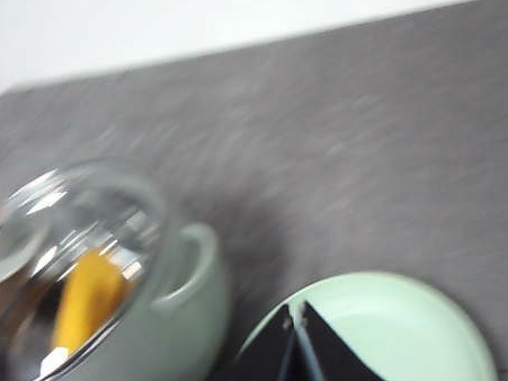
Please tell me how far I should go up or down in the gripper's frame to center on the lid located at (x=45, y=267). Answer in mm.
153 mm down.
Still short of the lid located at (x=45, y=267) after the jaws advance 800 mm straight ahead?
No.
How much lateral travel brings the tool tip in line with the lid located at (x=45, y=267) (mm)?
244 mm left.
